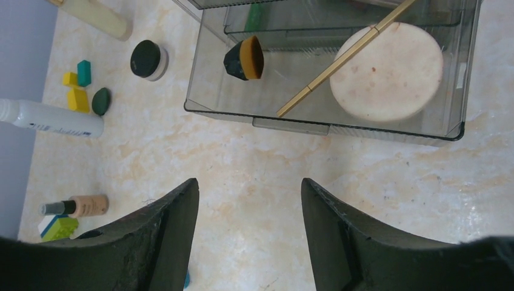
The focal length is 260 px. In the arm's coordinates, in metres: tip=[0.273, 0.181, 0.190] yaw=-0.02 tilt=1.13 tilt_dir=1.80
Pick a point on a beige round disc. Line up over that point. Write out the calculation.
Beige round disc: pixel (384, 85)
Going straight down, the gripper lands at: (323, 192)
Offset right in the image ≈ 0.073 m
Offset up in the image ≈ 0.086 m
Image right, in the arm's axes = (cos(yaw), sin(yaw)) = (cos(-0.02), sin(-0.02)) = (1.000, -0.020)
Image up, in the arm's axes = (-sin(yaw), cos(yaw)) = (0.020, 1.000)
Move = offset right · image right + offset up · image up = 0.073 · (1.000, -0.020) + 0.086 · (0.020, 1.000) = (0.075, 0.085) m
New position = tip + move = (0.273, 0.181) + (0.075, 0.085) = (0.348, 0.266) m
Length of the move = √(0.075² + 0.085²) = 0.113 m
Lined up before moving (within 0.02 m)? 0.113 ≥ 0.02, so no
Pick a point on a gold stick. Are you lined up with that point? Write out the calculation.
Gold stick: pixel (388, 20)
Going straight down, the gripper lands at: (323, 192)
Offset right in the image ≈ 0.081 m
Offset up in the image ≈ 0.139 m
Image right, in the arm's axes = (cos(yaw), sin(yaw)) = (cos(-0.02), sin(-0.02)) = (1.000, -0.020)
Image up, in the arm's axes = (-sin(yaw), cos(yaw)) = (0.020, 1.000)
Move = offset right · image right + offset up · image up = 0.081 · (1.000, -0.020) + 0.139 · (0.020, 1.000) = (0.084, 0.137) m
New position = tip + move = (0.273, 0.181) + (0.084, 0.137) = (0.357, 0.318) m
Length of the move = √(0.084² + 0.137²) = 0.161 m
Lined up (within 0.02 m)? 0.161 ≥ 0.02, so no
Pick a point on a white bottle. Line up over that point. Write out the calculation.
White bottle: pixel (29, 114)
Going straight down, the gripper lands at: (323, 192)
Offset right in the image ≈ -0.409 m
Offset up in the image ≈ 0.119 m
Image right, in the arm's axes = (cos(yaw), sin(yaw)) = (cos(-0.02), sin(-0.02)) = (1.000, -0.020)
Image up, in the arm's axes = (-sin(yaw), cos(yaw)) = (0.020, 1.000)
Move = offset right · image right + offset up · image up = -0.409 · (1.000, -0.020) + 0.119 · (0.020, 1.000) = (-0.407, 0.127) m
New position = tip + move = (0.273, 0.181) + (-0.407, 0.127) = (-0.134, 0.308) m
Length of the move = √((-0.407)² + 0.127²) = 0.426 m
Lined up before moving (within 0.02 m)? 0.426 ≥ 0.02, so no
